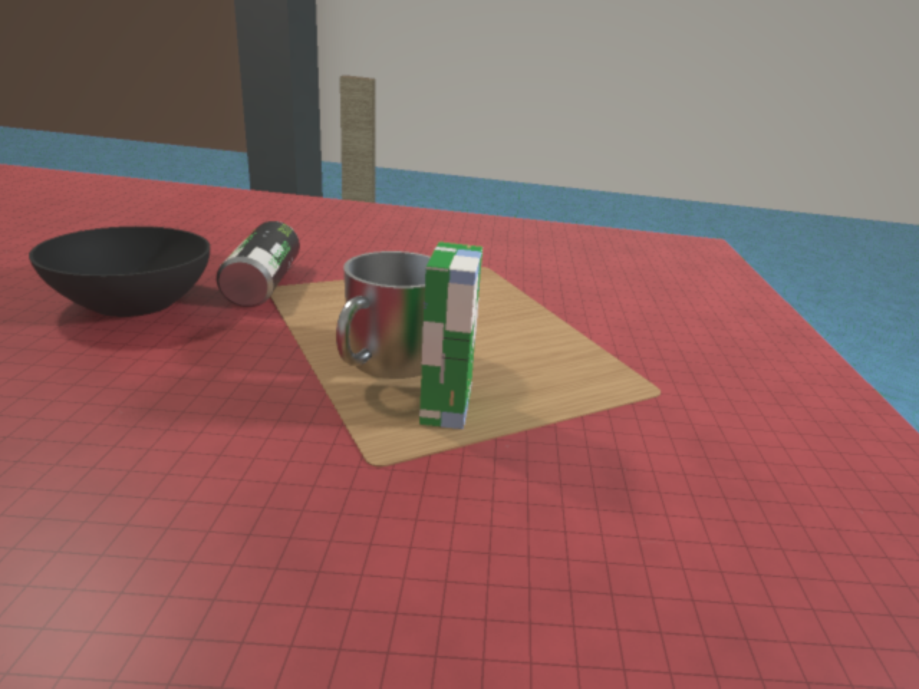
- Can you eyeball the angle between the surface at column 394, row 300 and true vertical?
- 1°
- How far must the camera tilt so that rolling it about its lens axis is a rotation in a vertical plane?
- 27°
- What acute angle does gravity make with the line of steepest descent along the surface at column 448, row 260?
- 89°
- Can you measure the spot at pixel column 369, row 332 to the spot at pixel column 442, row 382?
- 0.092 m
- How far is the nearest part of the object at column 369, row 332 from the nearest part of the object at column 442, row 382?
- 0.017 m
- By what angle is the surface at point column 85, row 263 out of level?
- 54°
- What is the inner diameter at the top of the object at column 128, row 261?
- 0.139 m
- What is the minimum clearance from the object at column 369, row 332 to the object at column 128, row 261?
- 0.157 m
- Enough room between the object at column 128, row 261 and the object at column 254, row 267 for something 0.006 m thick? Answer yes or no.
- Yes
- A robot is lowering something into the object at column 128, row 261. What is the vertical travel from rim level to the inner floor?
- 0.053 m
